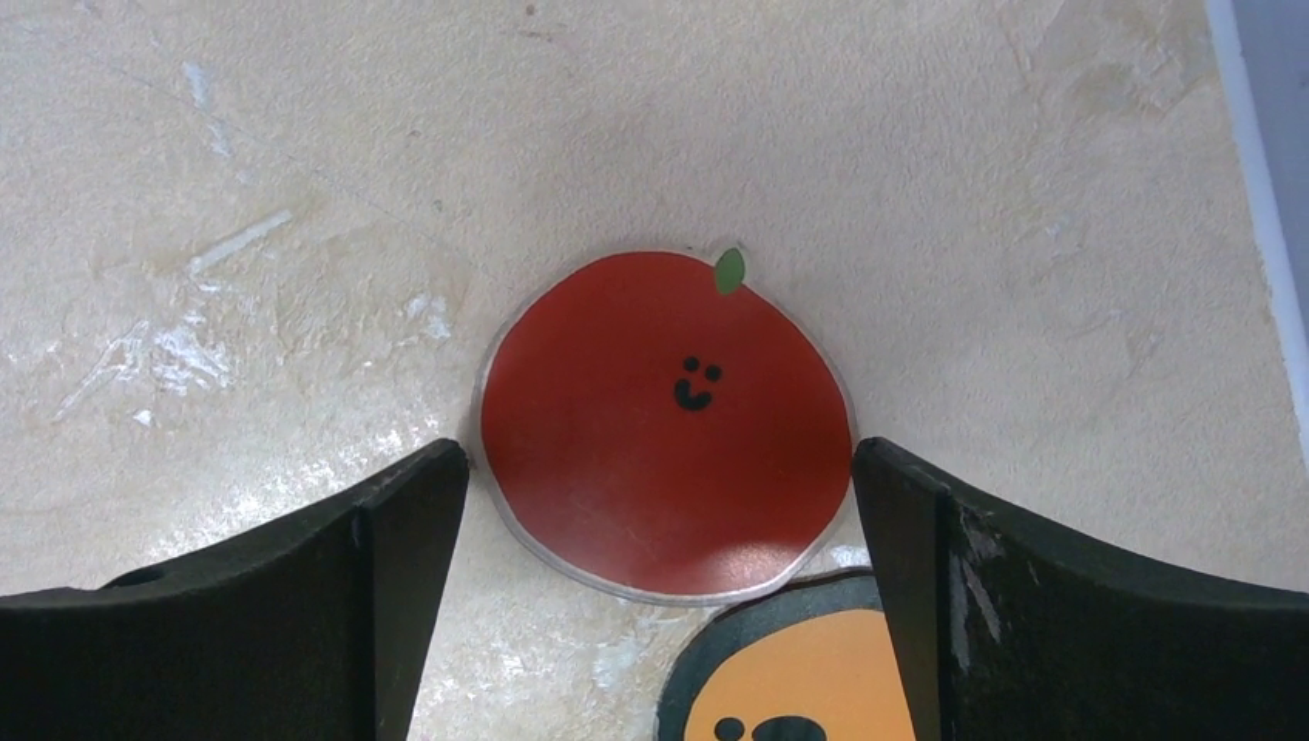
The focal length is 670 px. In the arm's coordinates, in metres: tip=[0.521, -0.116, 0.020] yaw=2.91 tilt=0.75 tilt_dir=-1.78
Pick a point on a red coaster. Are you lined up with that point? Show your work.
Red coaster: pixel (670, 440)
Going straight down, the gripper lands at: (659, 450)
Offset right in the image ≈ 0.003 m
Offset up in the image ≈ 0.002 m
Image right, in the arm's axes = (cos(yaw), sin(yaw)) = (cos(2.91), sin(2.91)) = (-0.973, 0.230)
Image up, in the arm's axes = (-sin(yaw), cos(yaw)) = (-0.230, -0.973)
Move = offset right · image right + offset up · image up = 0.003 · (-0.973, 0.230) + 0.002 · (-0.230, -0.973) = (-0.003, -0.001) m
New position = tip + move = (0.521, -0.116) + (-0.003, -0.001) = (0.518, -0.117) m
Length of the move = √((-0.003)² + (-0.001)²) = 0.003 m
Lined up (within 0.02 m)? 0.003 < 0.02, so yes
